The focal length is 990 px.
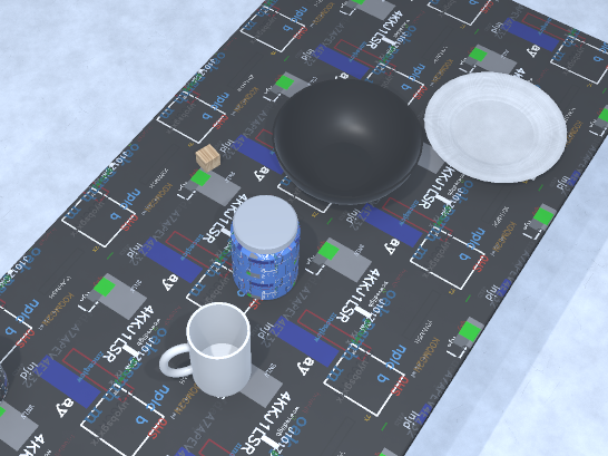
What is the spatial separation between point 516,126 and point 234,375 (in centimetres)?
55.6

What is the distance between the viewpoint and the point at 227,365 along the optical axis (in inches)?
43.35

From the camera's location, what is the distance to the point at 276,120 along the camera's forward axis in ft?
4.302

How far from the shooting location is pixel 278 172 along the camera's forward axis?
4.433 feet

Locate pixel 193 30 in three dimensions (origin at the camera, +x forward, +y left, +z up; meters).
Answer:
(2.345, 0.262, 0.466)

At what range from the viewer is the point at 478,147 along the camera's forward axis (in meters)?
1.379

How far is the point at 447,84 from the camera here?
1.423 m

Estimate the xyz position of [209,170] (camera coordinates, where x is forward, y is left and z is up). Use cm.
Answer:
(134.5, 12.8, 7.9)

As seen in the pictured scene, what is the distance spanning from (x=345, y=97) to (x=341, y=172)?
106mm

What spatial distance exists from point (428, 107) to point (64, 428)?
656 millimetres

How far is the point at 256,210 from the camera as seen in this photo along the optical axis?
1.169m

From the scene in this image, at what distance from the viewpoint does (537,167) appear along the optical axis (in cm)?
135.1

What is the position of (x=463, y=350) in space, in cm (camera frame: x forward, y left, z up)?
(121.5, -19.4, -14.9)

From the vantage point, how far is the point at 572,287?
6.563 feet

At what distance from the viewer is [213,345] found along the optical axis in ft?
3.946
